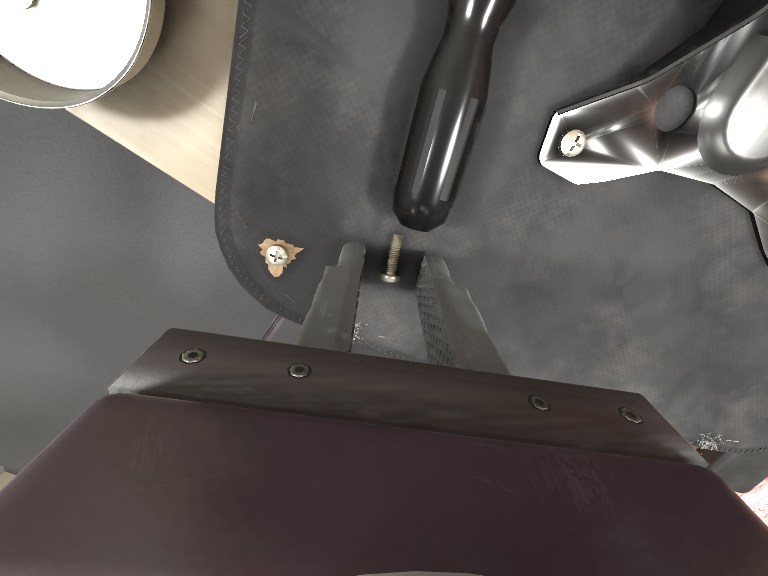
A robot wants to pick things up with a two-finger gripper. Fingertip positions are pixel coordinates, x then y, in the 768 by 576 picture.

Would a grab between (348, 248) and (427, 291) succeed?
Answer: Yes

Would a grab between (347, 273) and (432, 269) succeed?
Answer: Yes

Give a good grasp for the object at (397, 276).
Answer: [[361, 253], [421, 257]]

